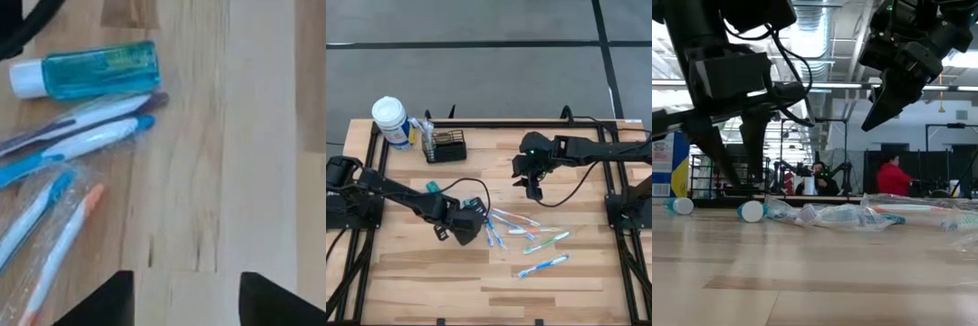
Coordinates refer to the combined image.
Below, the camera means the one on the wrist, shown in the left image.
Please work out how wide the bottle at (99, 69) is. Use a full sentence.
Side to side, the width of the bottle at (99, 69) is about 1.1 in.

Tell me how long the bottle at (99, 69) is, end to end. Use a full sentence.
The longest side of the bottle at (99, 69) is approximately 3.6 in.

